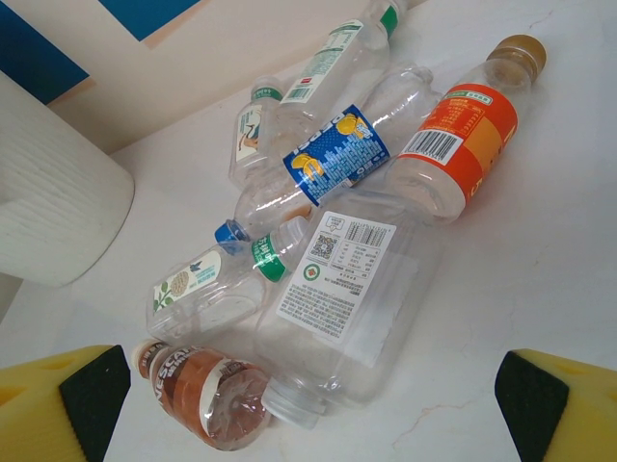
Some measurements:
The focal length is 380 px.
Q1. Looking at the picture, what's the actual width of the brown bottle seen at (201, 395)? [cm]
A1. 5.3

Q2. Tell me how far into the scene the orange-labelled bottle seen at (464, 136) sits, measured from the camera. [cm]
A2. 24.3

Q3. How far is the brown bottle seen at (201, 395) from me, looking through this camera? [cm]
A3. 24.6

